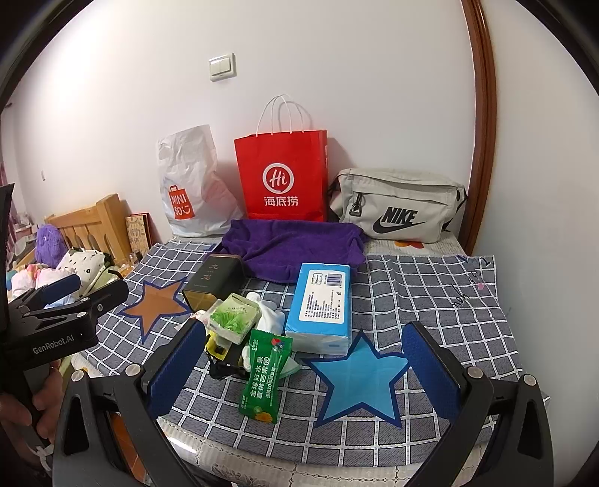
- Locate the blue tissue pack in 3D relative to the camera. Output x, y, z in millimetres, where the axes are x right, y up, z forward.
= [21, -94, 316]
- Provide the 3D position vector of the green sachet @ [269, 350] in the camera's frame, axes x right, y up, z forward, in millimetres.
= [-45, -124, 279]
